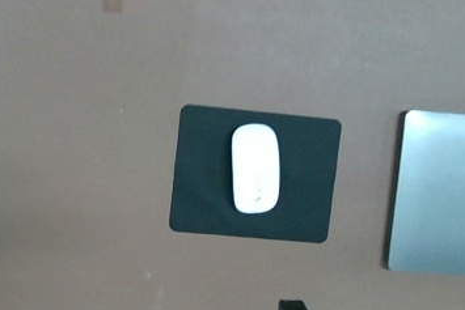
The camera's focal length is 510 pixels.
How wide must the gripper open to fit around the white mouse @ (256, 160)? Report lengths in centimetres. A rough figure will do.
6 centimetres
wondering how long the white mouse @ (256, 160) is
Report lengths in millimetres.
114 millimetres
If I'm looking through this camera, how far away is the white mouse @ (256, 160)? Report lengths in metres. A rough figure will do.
0.64 metres
